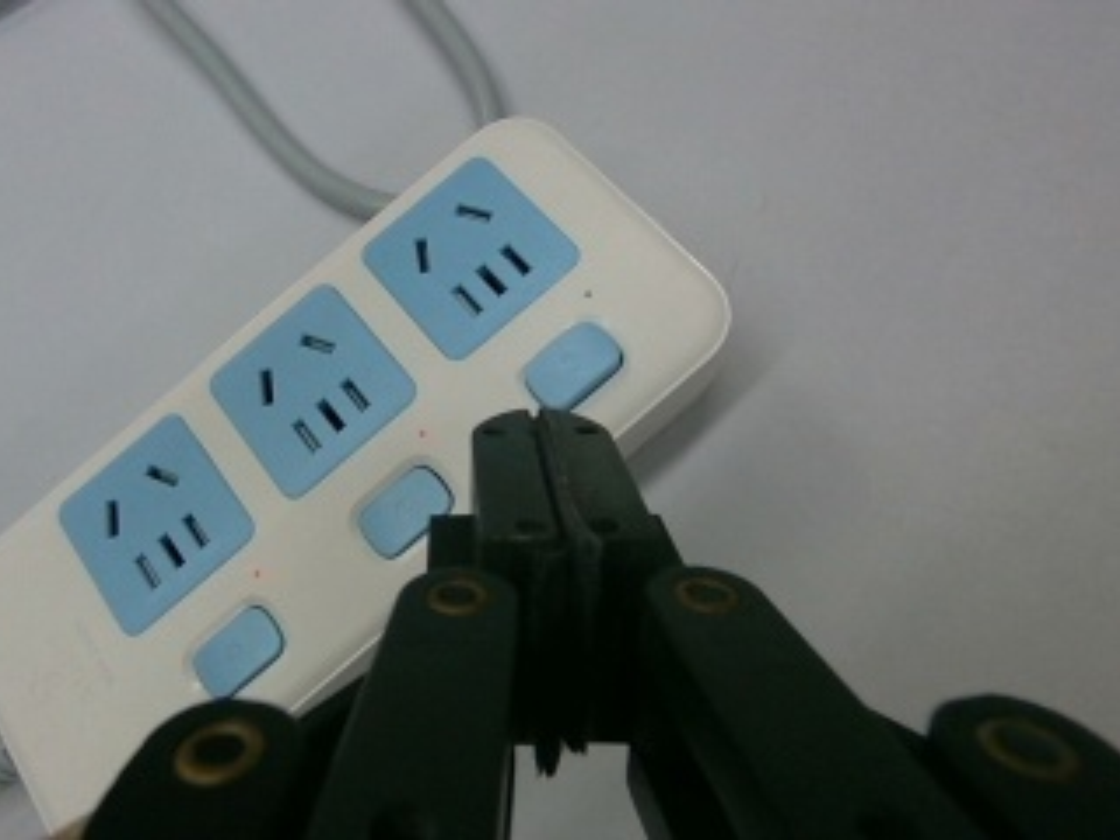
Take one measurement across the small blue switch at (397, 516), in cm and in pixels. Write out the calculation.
Physical size ≈ 1.8 cm
Opposite edges: (370, 545), (436, 478)
Apparent size = √((436 − 370)² + (545 − 478)²) = 94 px
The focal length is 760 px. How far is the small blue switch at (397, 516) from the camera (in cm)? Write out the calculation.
Distance from the camera = focal length × physical size ÷ apparent size = 760 × 1.8 ÷ 94 = 14.6 cm
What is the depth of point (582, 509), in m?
0.086
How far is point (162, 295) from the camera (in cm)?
20.4
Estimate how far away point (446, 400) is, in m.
0.149
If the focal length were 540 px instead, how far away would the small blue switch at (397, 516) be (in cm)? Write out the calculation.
Distance from the camera = focal length × physical size ÷ apparent size = 540 × 1.8 ÷ 94 = 10.3 cm
